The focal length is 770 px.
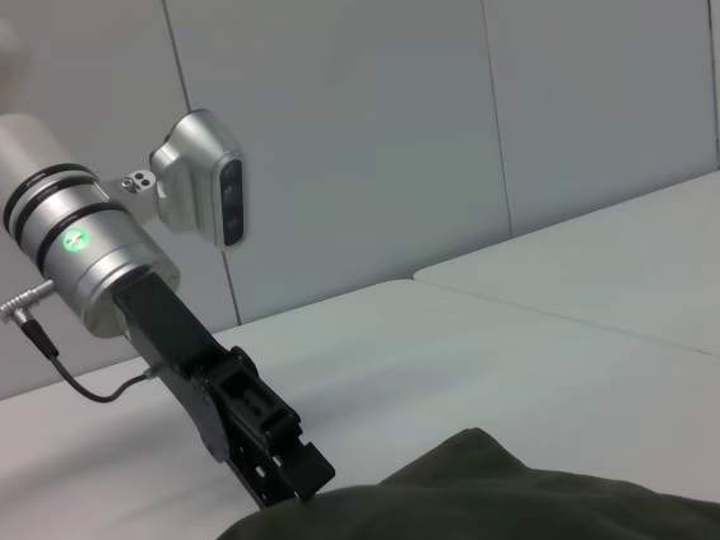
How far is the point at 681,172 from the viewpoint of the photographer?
1.13 metres

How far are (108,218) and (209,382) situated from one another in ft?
0.41

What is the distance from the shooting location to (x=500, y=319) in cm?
70.3

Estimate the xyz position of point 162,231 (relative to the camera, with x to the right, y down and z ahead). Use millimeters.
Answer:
(-202, -40, 798)

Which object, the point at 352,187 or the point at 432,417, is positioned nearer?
the point at 432,417

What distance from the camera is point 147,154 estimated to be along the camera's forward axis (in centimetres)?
78.3

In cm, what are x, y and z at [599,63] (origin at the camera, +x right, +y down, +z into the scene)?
(32.2, -27.9, 103.4)

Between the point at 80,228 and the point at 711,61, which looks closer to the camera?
the point at 80,228

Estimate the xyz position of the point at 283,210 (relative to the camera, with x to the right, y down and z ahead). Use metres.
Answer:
(-0.085, -0.066, 0.858)

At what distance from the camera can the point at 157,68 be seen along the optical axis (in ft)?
2.54

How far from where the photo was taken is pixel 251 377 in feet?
1.27

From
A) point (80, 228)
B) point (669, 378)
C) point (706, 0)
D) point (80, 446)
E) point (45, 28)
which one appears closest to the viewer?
point (80, 228)

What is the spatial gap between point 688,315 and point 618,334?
2.46 inches

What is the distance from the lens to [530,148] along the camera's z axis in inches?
39.70

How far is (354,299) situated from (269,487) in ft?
1.57

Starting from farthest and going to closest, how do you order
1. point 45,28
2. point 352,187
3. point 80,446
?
point 352,187 → point 45,28 → point 80,446

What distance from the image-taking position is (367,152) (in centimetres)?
89.7

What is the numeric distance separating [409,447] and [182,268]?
1.328ft

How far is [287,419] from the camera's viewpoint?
0.36m

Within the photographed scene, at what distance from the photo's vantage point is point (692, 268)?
738 millimetres

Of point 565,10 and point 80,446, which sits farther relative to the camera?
point 565,10

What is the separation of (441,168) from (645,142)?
0.34 metres

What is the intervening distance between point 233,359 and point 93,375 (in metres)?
0.42
